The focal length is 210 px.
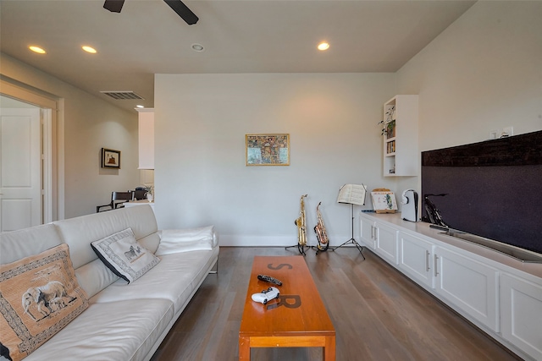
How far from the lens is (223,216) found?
3.64 meters

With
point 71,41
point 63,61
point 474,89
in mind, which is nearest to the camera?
point 474,89

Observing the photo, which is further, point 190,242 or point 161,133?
point 161,133

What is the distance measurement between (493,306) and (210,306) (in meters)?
2.14

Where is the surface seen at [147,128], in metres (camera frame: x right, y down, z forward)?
(-2.15, -0.90, 3.68)

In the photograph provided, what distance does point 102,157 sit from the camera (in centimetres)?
479

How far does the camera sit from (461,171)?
1972 millimetres

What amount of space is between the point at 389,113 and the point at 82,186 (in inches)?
234

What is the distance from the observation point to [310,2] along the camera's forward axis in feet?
6.85

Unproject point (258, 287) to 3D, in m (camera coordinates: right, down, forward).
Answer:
(-0.09, 0.74, 1.47)

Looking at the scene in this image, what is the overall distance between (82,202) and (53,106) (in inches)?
73.0

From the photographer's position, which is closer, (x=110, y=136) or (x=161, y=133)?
(x=161, y=133)

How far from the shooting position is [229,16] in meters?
2.28

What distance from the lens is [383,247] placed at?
2.79m

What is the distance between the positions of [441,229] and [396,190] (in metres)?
1.38

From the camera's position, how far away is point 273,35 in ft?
8.45

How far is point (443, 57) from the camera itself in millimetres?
2537

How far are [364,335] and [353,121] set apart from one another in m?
3.05

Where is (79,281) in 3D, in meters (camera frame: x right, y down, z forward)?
(-1.23, 0.65, 1.35)

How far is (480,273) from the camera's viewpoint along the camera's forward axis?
1.52m

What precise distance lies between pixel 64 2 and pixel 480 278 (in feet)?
14.4

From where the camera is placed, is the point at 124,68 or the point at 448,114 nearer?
the point at 448,114

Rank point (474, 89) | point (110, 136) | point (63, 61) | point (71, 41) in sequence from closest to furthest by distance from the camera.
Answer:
1. point (474, 89)
2. point (71, 41)
3. point (63, 61)
4. point (110, 136)
